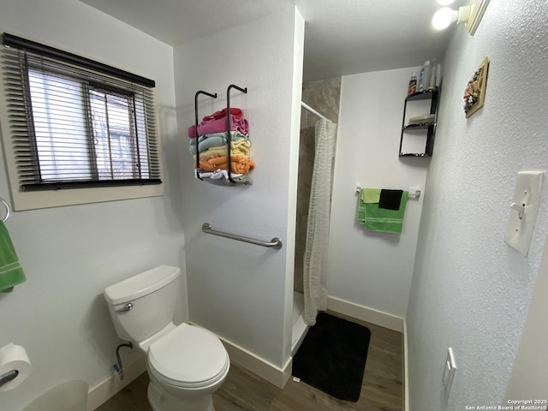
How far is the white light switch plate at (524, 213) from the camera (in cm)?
37.3
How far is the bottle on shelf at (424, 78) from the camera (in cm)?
156.8
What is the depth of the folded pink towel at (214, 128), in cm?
125.5
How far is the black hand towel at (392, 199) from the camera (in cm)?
183.4
